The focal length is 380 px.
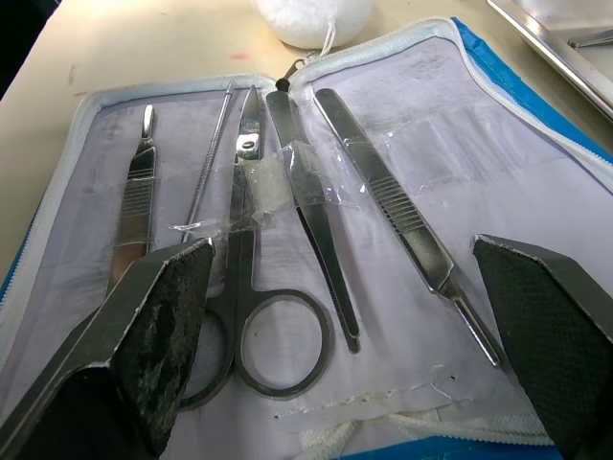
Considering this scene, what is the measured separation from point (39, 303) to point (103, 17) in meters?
0.219

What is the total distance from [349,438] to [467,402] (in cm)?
2.6

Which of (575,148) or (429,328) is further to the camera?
(575,148)

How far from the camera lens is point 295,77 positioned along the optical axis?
162 mm

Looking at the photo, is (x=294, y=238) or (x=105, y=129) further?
(x=105, y=129)

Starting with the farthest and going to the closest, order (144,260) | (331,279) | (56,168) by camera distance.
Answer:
(56,168)
(331,279)
(144,260)

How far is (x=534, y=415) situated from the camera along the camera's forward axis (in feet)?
0.243

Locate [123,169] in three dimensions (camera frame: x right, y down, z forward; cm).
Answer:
(-6.4, -2.0, 12.9)

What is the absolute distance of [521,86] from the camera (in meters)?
0.141

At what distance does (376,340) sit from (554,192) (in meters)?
0.068

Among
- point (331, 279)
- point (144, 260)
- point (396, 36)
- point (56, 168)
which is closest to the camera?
point (144, 260)

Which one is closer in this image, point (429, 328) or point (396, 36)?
point (429, 328)

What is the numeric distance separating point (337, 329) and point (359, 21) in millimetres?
157

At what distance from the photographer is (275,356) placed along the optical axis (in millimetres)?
89

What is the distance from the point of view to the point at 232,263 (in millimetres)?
103

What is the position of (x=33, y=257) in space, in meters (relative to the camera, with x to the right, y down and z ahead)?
(-0.077, 0.009, 0.104)

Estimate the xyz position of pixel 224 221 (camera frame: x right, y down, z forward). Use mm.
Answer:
(-25, -2, 112)

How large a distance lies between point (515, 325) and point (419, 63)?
11.5 centimetres

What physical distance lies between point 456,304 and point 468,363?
0.047ft

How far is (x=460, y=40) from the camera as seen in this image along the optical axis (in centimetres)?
15.8

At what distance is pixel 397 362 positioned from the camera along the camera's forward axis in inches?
3.40

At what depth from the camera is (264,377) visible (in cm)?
8.6

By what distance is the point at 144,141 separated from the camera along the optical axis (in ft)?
0.451
